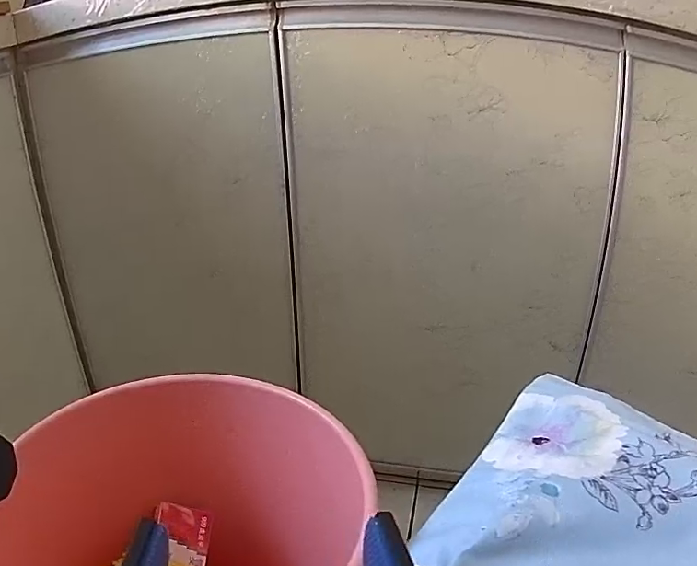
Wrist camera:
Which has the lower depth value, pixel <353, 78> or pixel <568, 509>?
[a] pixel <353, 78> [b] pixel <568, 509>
[b]
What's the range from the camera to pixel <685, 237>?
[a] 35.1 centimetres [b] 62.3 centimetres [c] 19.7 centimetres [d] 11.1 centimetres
[b]
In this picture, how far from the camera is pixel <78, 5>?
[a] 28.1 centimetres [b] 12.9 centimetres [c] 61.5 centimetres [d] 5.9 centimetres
[c]
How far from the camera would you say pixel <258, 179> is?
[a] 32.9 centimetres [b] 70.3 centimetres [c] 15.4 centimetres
[b]
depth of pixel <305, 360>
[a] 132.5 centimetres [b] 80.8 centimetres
[b]
